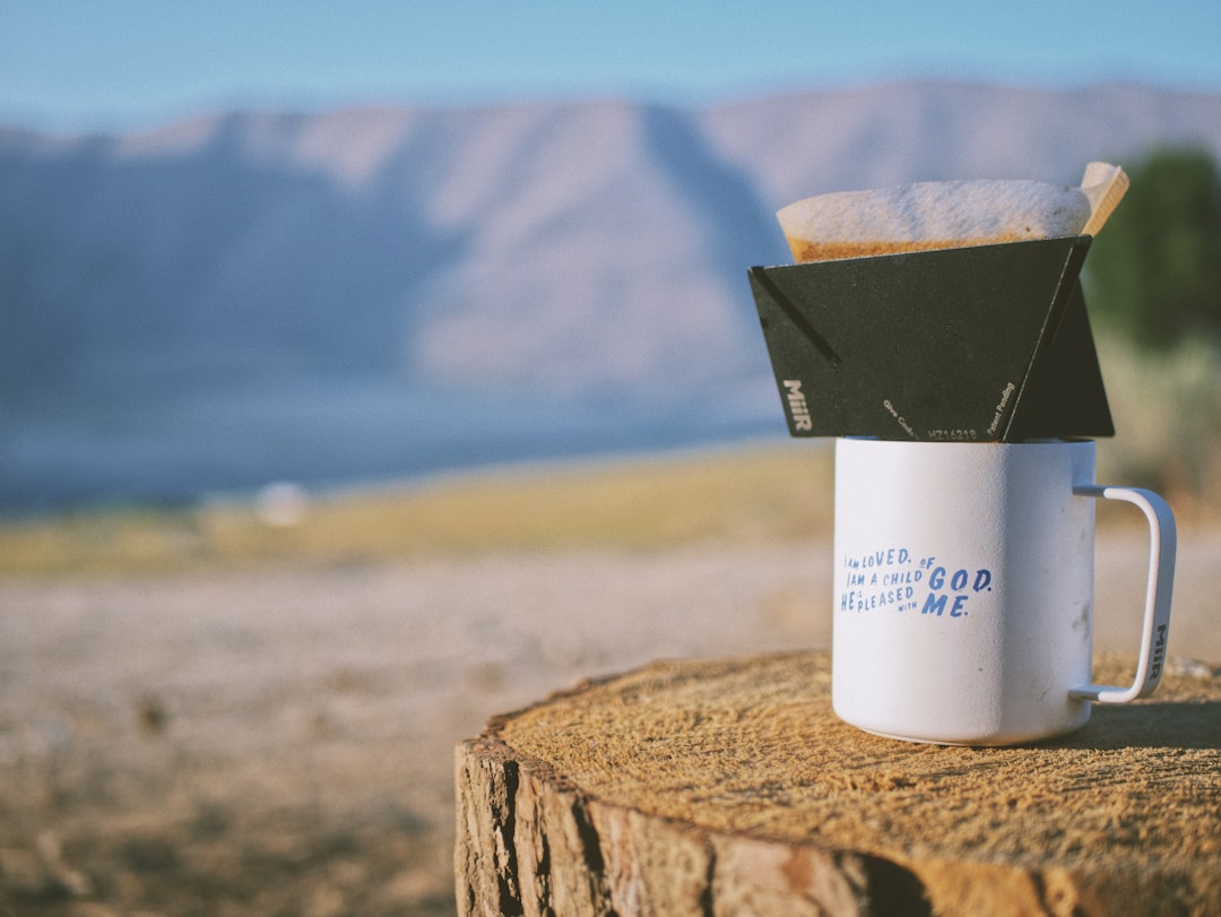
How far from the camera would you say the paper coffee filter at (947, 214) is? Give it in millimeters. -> I'd estimate 592 millimeters.
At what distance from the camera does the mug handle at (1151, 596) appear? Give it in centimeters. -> Close to 59.1 centimeters.
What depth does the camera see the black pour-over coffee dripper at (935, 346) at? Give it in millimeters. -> 591 millimeters from the camera.
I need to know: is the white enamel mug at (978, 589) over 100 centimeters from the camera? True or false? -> False.
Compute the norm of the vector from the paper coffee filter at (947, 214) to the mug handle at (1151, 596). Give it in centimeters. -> 14.3 centimeters
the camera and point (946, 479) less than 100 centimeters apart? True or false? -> True.
